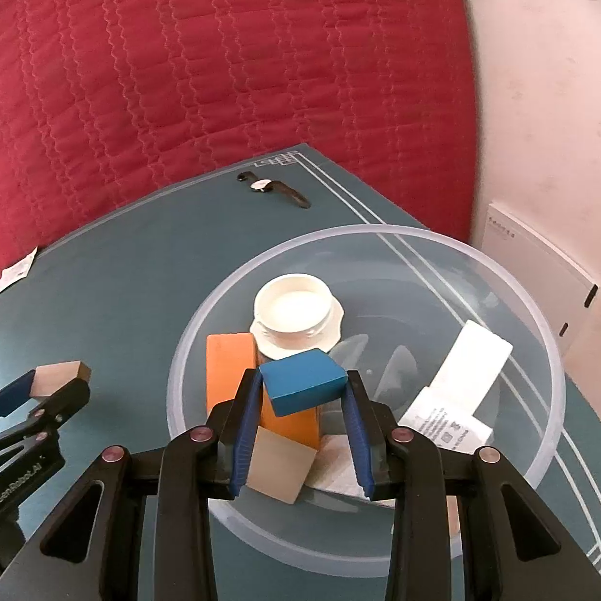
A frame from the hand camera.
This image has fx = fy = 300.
Does the tan block at [52, 377] have to move left or right to be centred horizontally in the picture? Answer: Right
Which side is the tan block at [52, 377] on compared to the blue block at [308, 379] in the image, right or left? Answer: Left
If the robot picked up the orange block at [300, 427], would it need to carry it left or right to reach the tan block at [52, 377]? Answer: Left
Does the blue block at [308, 379] come in narrower than 5 centimeters? Reply YES or NO. Answer: YES
